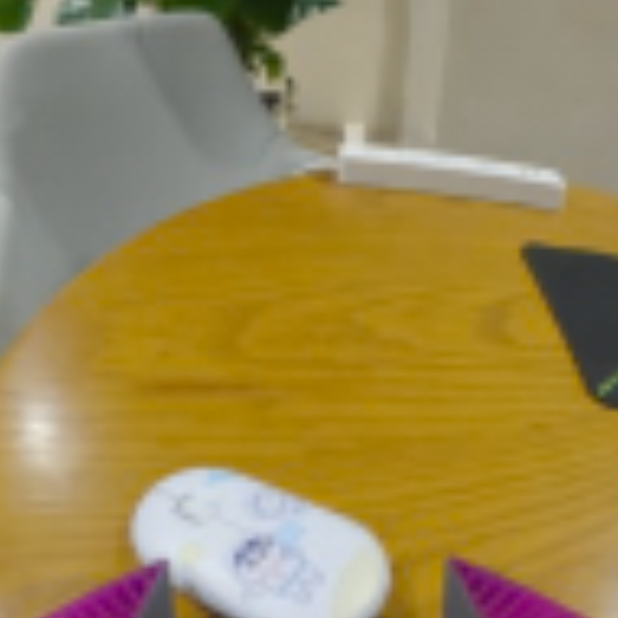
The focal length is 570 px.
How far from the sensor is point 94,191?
1003mm

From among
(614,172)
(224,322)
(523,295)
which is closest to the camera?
(224,322)

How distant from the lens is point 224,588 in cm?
18.3

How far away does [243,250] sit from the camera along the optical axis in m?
0.435

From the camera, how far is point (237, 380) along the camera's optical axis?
309mm

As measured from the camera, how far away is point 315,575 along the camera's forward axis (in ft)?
0.601

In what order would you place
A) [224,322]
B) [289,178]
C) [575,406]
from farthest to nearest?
[289,178], [224,322], [575,406]

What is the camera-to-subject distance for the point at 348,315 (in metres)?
0.366

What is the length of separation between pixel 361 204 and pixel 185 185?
0.665 m

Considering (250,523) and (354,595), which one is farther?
(250,523)

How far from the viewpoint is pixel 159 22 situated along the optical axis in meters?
0.999

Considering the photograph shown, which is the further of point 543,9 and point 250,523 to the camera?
point 543,9

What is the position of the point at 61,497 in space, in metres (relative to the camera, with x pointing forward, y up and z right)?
(0.235, -0.085, -0.114)

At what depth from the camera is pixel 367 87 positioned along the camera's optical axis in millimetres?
3329

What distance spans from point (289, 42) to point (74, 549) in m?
3.448

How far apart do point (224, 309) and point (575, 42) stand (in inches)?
35.01

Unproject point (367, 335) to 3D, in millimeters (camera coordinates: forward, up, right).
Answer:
(350, -16, 36)

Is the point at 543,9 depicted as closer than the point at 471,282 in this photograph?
No

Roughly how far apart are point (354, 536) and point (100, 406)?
160 mm

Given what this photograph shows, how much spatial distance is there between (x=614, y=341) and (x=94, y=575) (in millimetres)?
349

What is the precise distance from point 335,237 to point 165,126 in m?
0.736

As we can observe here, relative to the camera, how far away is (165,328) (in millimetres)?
347

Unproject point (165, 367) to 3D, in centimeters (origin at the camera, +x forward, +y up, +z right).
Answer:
(31.7, -3.2, -8.2)
